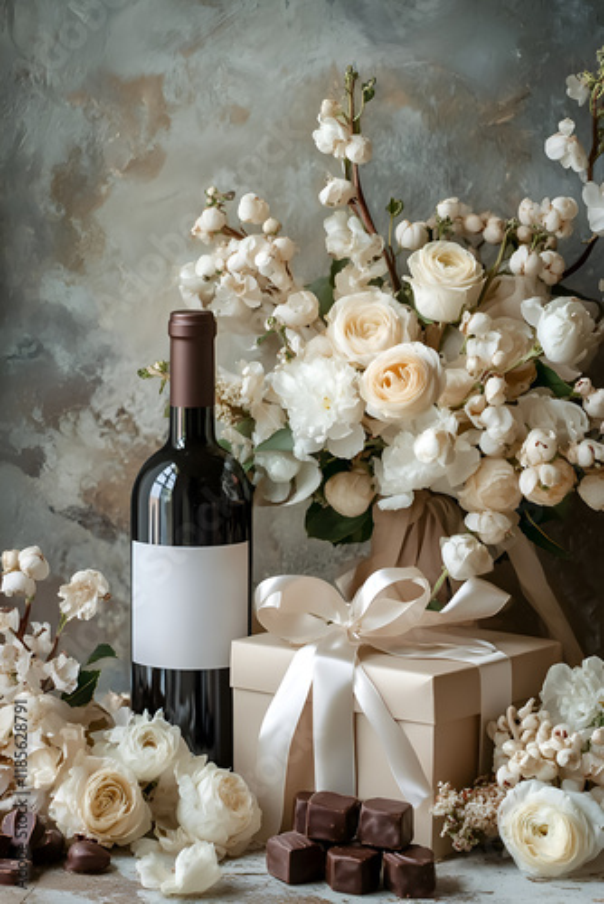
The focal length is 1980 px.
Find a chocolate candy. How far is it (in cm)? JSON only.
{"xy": [295, 859], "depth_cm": 118.3}
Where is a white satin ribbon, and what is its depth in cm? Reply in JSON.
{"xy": [348, 677], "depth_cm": 125.0}
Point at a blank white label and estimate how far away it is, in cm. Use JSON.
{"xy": [188, 604], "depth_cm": 130.4}
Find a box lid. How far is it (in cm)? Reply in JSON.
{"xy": [409, 675], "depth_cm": 122.4}
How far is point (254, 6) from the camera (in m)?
1.50
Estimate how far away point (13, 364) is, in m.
1.58
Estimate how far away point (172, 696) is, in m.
1.32
